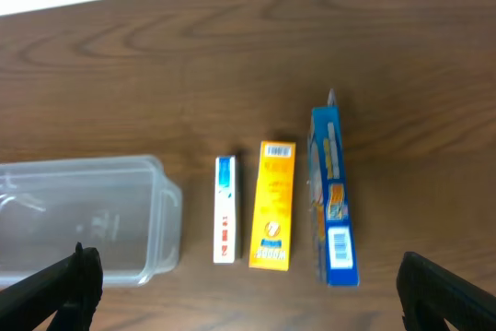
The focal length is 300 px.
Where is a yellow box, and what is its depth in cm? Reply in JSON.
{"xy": [271, 222], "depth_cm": 32.0}
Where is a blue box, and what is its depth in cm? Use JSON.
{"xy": [328, 192], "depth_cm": 27.6}
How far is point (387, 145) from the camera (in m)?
0.38
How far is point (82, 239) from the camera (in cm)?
40.4
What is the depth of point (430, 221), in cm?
34.9
